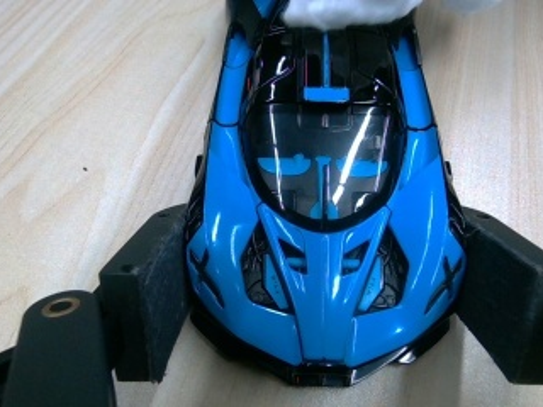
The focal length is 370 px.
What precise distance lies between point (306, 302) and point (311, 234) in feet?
0.045

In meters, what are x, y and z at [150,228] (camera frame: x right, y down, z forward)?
(-0.026, 0.005, 0.081)

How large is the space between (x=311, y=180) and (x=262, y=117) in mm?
20

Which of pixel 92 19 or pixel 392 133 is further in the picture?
pixel 92 19

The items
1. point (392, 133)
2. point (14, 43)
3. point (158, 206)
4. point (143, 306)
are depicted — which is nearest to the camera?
point (143, 306)

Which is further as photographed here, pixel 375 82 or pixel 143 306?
pixel 375 82

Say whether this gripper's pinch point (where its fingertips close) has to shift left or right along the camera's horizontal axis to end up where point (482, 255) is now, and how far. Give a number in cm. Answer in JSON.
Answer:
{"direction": "right", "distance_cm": 2.9}

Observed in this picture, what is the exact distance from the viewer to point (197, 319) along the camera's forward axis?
3.32 inches

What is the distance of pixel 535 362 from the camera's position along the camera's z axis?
6.3 centimetres

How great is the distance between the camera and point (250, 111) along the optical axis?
90 millimetres

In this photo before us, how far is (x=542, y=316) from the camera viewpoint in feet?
0.198

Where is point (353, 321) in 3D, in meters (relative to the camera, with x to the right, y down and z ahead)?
(0.016, 0.023, 0.072)

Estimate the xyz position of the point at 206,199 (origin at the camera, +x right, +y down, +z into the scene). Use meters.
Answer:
(-0.014, -0.001, 0.083)

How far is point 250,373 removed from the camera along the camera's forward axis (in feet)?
0.310

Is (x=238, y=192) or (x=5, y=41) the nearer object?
(x=238, y=192)

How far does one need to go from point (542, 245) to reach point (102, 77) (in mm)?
166

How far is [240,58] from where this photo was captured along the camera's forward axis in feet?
0.324

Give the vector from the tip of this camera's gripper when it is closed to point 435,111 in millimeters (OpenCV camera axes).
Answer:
(47, -42, 21)

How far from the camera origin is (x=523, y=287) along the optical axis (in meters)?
0.063

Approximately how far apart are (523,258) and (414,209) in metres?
0.022

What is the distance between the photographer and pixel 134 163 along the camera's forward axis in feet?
0.417

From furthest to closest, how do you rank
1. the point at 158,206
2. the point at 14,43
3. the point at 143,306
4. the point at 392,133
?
1. the point at 14,43
2. the point at 158,206
3. the point at 392,133
4. the point at 143,306

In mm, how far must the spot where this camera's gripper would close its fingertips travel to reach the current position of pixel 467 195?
51

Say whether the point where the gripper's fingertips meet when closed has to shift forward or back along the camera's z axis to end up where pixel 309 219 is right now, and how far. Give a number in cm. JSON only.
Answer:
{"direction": "back", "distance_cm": 3.4}

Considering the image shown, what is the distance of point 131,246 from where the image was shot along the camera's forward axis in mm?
72

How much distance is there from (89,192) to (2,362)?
72 millimetres

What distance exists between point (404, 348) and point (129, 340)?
5.3cm
